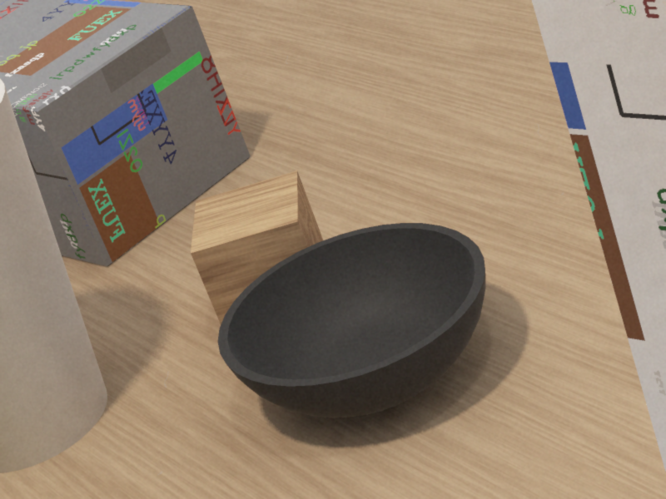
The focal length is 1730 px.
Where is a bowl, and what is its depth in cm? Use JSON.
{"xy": [357, 319], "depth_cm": 53.1}
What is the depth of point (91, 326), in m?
0.594
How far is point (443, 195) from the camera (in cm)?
59.5
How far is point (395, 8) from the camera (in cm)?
75.3
